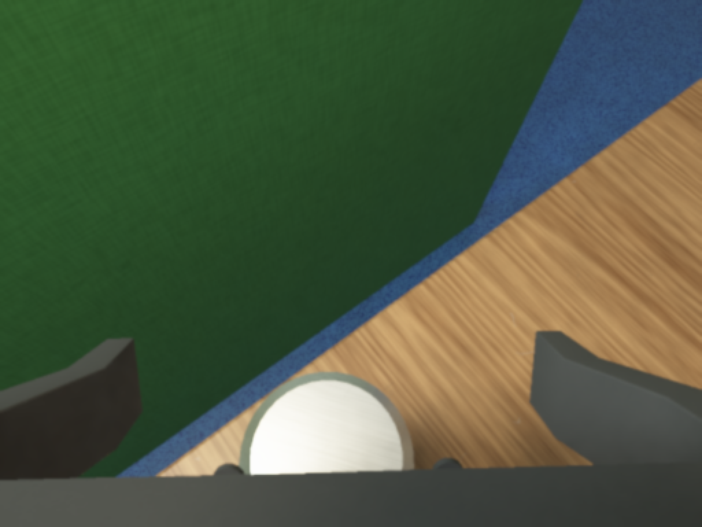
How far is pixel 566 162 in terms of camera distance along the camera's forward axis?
125.0 centimetres

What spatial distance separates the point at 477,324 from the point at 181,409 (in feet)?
2.213

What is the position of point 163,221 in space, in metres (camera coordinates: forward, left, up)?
(0.457, 0.168, 0.037)

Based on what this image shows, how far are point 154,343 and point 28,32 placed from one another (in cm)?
41.5

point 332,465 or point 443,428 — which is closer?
point 332,465

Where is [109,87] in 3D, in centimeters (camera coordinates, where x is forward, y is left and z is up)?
(32.4, 15.3, 11.2)

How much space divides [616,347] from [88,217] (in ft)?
1.263

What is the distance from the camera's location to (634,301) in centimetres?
32.8

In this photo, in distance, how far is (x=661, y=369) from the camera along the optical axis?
30.8cm

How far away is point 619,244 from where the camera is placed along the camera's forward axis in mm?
346

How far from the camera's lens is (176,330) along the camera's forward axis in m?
0.626

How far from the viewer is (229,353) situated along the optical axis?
31.40 inches

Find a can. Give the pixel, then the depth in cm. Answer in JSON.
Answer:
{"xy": [325, 428], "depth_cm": 15.5}

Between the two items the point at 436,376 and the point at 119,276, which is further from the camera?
the point at 119,276

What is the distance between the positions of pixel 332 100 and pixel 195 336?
36.8cm

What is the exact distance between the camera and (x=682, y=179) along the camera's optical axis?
1.228 ft

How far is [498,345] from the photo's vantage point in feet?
1.019

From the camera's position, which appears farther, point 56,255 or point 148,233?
point 148,233
